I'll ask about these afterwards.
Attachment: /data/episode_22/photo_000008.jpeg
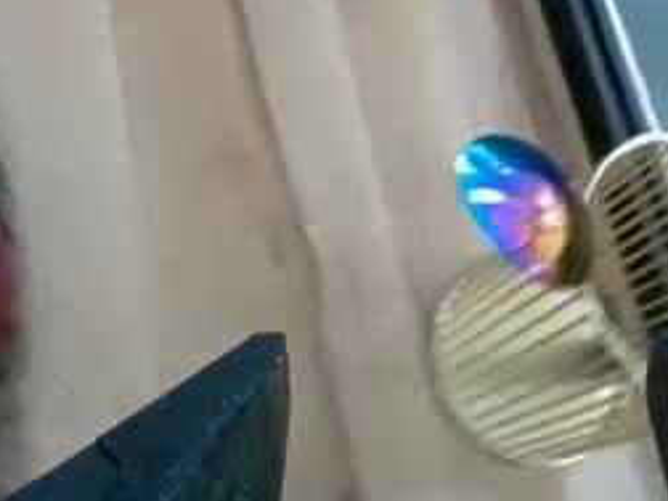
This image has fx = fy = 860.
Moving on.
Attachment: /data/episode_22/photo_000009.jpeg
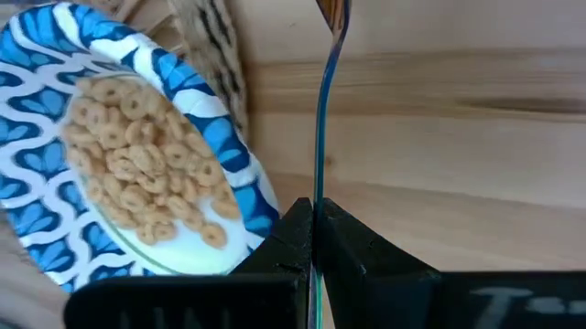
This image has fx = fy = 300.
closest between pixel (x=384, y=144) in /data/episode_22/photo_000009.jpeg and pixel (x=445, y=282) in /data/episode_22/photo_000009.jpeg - pixel (x=445, y=282) in /data/episode_22/photo_000009.jpeg
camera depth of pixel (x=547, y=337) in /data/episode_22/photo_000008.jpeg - 0.261 meters
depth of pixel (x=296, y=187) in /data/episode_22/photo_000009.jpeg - 0.159 meters
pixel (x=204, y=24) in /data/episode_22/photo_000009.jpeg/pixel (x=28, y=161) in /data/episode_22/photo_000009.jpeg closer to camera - pixel (x=204, y=24) in /data/episode_22/photo_000009.jpeg
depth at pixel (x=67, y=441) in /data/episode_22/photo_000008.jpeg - 0.264 meters
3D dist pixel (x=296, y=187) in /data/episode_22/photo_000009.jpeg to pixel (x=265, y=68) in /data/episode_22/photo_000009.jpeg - 0.062 meters
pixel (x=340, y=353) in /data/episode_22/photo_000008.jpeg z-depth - 0.296 meters
